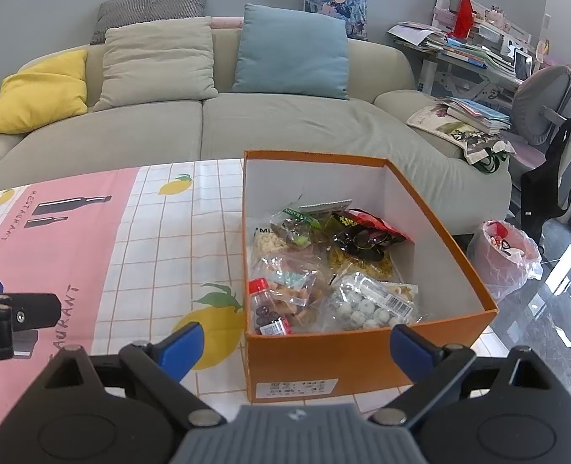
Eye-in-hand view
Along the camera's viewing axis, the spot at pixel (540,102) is 825 millimetres out.
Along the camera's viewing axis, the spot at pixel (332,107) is 978 millimetres out.
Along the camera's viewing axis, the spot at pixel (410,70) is 1319 millimetres out.
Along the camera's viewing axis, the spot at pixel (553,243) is 1466 millimetres out.
